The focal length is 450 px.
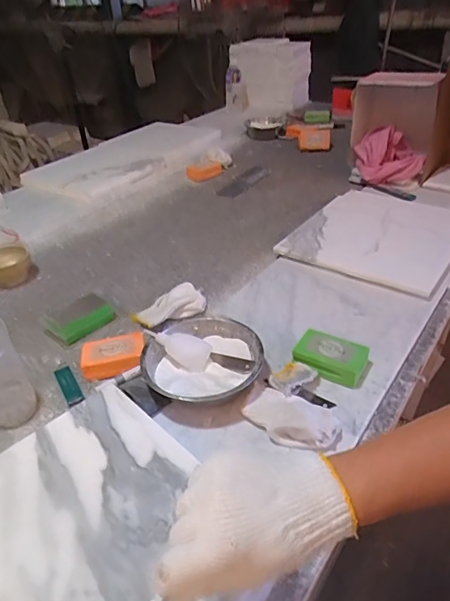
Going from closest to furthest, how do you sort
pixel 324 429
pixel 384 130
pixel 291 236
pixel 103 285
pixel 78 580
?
pixel 78 580, pixel 324 429, pixel 103 285, pixel 291 236, pixel 384 130

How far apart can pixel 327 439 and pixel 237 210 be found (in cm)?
68.1

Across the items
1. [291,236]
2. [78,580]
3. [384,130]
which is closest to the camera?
[78,580]

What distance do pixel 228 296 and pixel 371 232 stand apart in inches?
13.18

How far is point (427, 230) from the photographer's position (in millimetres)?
924

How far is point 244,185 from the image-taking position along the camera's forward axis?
4.009ft

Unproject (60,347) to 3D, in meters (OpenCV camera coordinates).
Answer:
(-0.265, 0.075, 0.724)

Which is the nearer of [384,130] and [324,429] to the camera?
[324,429]

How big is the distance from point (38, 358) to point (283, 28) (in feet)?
8.31

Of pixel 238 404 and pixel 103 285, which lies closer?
pixel 238 404

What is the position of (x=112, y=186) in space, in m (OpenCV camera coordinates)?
(-0.307, -0.311, 1.234)

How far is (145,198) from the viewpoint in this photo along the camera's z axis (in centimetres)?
121.2

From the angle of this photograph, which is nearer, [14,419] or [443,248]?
[14,419]

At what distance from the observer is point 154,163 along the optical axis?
1.32m

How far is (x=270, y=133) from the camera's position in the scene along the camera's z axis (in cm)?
155.9

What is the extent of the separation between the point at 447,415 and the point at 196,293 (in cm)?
50.7

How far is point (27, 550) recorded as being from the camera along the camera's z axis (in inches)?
16.64

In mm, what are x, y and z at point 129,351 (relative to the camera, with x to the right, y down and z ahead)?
(-142, 75, 672)

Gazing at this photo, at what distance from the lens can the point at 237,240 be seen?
0.99 metres

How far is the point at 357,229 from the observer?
0.93 m

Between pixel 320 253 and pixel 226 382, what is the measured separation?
389 millimetres

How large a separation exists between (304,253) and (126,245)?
388mm

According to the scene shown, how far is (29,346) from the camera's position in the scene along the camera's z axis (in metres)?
0.72
